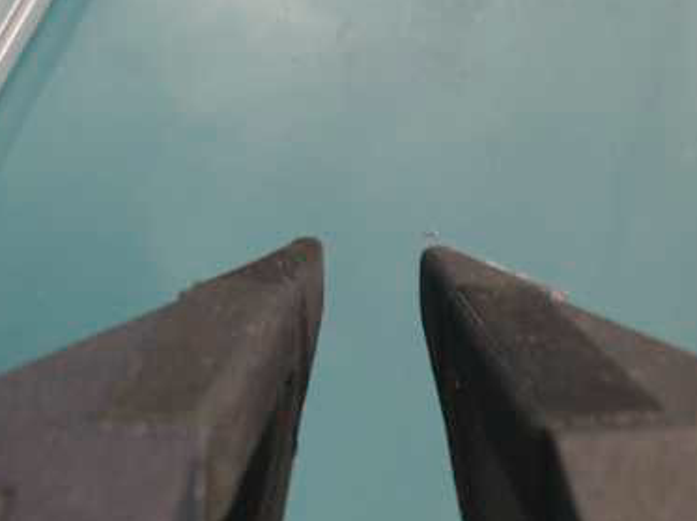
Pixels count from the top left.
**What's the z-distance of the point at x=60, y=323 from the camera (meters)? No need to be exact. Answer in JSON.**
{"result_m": 0.26}

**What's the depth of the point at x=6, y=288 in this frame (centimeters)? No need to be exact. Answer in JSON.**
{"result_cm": 26}

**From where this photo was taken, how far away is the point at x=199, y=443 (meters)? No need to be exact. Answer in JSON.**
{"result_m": 0.08}

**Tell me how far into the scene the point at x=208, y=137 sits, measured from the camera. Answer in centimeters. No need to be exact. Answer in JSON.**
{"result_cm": 29}

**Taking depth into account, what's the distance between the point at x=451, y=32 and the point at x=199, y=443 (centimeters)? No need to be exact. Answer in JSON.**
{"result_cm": 24}

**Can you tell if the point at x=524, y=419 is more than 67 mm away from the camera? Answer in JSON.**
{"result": true}

